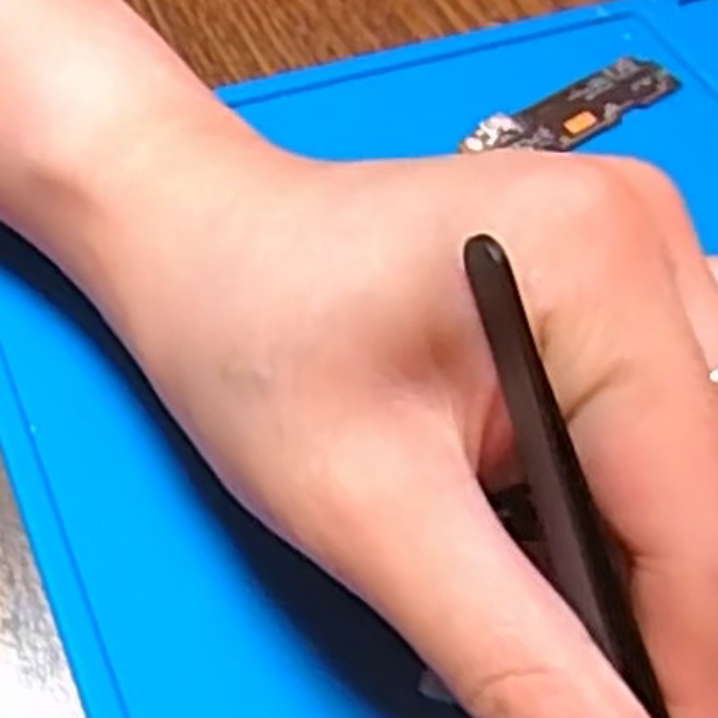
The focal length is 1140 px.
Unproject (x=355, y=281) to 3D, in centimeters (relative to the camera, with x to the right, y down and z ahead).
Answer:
(-0.1, -1.0, 14.6)

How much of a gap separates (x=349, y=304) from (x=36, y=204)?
0.071m

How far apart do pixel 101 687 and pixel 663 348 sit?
0.102 meters

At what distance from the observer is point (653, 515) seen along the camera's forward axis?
136 mm

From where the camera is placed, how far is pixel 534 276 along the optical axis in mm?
135

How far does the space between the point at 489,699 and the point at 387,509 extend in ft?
0.081

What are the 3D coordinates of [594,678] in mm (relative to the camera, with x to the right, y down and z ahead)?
(26, 36, 139)

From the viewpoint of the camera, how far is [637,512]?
5.40 inches

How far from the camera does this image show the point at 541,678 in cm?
14.0

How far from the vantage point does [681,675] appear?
5.58 inches

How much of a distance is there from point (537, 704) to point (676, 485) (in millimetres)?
30

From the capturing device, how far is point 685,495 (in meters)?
0.136

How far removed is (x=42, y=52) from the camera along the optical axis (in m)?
0.188

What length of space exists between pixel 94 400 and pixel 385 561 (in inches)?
3.25

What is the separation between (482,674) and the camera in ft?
0.468

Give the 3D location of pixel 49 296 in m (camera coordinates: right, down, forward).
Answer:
(-0.061, -0.012, 0.218)

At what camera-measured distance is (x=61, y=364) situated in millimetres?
211
